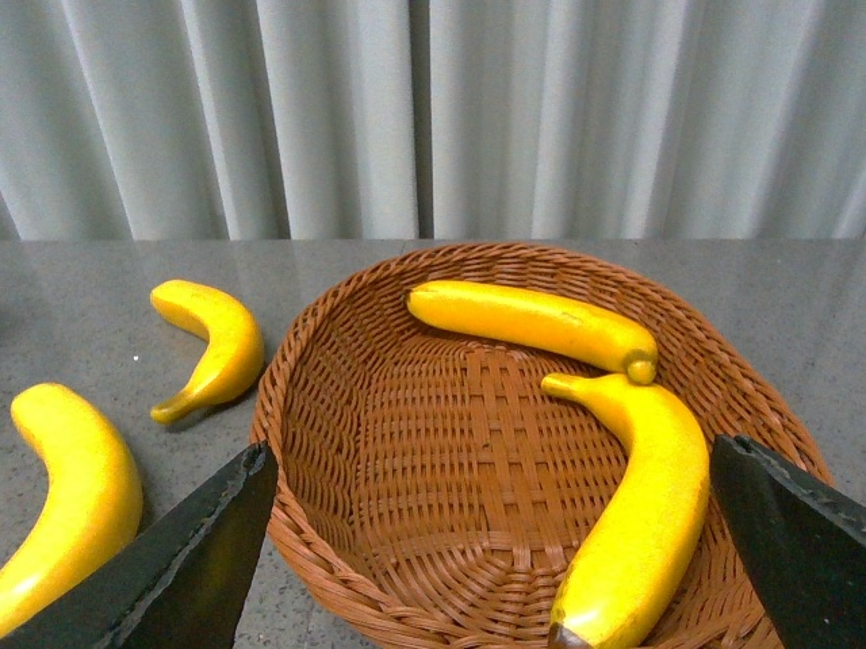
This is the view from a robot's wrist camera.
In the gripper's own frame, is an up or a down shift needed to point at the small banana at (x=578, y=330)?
down
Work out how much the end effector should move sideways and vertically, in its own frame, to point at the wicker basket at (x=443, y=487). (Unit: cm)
0.3 centimetres to the left, 14.6 centimetres down
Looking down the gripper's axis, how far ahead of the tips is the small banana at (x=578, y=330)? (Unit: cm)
23.1 centimetres
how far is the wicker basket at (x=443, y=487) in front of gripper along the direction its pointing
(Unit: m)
0.131 metres
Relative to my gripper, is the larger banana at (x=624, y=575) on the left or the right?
right
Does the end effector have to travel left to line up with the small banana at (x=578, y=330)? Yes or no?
no
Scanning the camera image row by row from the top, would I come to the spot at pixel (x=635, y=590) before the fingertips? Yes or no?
no
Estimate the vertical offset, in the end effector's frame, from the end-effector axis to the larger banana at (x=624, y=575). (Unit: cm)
10.5 centimetres down
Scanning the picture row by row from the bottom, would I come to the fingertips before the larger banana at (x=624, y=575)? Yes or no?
no
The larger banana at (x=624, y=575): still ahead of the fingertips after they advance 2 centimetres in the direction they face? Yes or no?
yes
